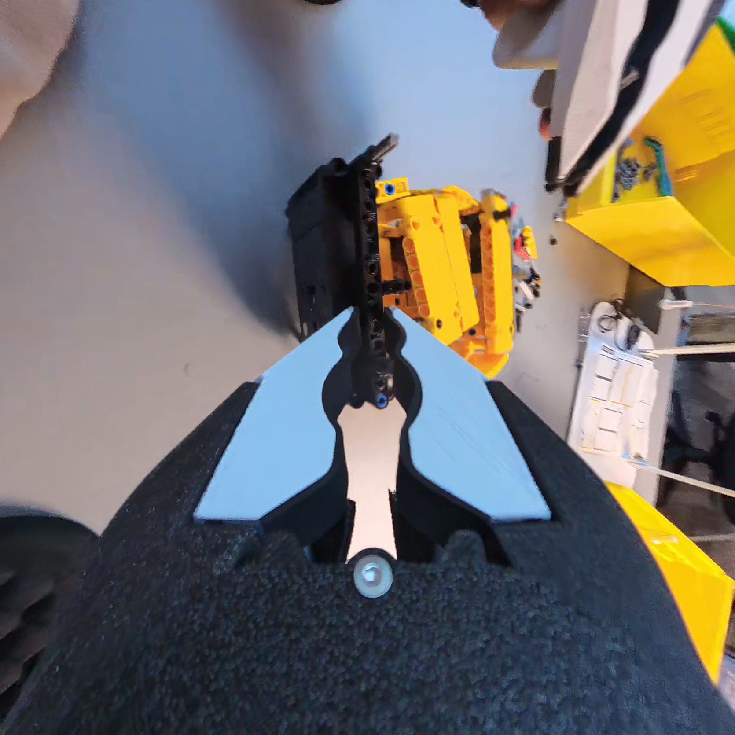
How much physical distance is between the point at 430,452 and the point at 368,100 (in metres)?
0.288

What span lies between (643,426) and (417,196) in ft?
1.626

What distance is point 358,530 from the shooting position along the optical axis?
27.7 centimetres

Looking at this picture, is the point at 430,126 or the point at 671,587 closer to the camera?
the point at 430,126

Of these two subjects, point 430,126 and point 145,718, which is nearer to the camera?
point 145,718

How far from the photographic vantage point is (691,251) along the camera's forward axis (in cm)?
38.1

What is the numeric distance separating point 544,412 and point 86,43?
17.79 inches

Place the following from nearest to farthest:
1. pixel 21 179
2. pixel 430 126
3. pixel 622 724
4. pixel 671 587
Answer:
pixel 622 724
pixel 21 179
pixel 430 126
pixel 671 587

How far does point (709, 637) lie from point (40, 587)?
23.09 inches

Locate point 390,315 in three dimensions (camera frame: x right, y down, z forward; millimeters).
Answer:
(9, -20, 126)

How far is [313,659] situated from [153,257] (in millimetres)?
214

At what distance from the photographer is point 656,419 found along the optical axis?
1.704 ft

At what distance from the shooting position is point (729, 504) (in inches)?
58.82

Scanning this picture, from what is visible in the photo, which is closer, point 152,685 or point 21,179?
point 152,685

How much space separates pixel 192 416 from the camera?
0.706 ft

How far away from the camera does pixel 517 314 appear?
1.144ft

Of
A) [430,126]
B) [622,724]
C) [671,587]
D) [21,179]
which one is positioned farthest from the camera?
[671,587]

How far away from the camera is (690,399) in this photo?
2243mm

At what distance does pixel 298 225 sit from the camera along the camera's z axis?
0.179 m

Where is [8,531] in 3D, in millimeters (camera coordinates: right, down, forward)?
(-163, 72, 171)

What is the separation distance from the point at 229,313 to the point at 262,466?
0.169 m

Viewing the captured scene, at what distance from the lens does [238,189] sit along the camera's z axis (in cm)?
21.8

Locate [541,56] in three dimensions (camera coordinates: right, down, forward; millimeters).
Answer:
(68, -122, 127)
